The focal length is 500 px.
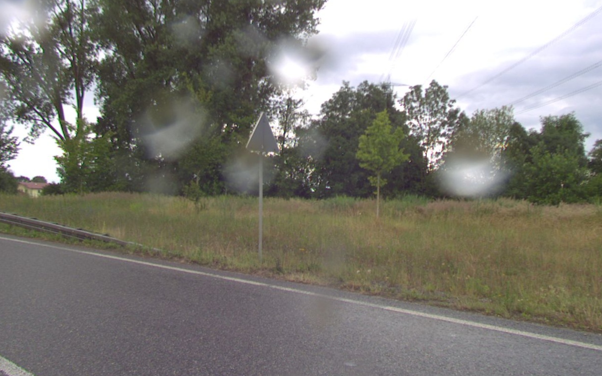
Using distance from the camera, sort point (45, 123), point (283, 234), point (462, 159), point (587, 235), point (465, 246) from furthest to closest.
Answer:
point (45, 123) > point (462, 159) > point (587, 235) > point (283, 234) > point (465, 246)

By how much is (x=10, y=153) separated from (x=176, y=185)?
13774 mm

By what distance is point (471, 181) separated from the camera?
40491 millimetres

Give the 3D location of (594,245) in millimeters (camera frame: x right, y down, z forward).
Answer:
(8668, 1660, 15061)

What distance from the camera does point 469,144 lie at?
37.1m

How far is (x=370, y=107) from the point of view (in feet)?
147

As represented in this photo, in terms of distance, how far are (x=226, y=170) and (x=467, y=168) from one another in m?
19.5

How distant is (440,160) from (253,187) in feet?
51.2

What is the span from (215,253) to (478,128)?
33.4 m

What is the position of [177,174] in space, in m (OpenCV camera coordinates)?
(-12.13, -1.31, 48.77)

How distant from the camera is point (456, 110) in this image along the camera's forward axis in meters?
37.0

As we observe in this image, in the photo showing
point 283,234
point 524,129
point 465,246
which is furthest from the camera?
point 524,129

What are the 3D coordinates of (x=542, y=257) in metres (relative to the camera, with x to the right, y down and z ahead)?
(5.58, 1.55, 11.80)

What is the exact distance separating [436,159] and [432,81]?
19.1 feet

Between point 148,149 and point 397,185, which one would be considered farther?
point 148,149

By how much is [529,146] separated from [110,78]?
48.2 m

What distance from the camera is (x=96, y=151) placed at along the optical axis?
29397 mm

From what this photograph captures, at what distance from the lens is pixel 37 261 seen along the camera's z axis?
9.32m

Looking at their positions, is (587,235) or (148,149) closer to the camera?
(587,235)

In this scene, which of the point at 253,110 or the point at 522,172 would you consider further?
the point at 253,110

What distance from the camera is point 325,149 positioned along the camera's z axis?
39437 mm

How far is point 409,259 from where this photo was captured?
11136mm

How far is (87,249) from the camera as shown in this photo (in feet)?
36.2
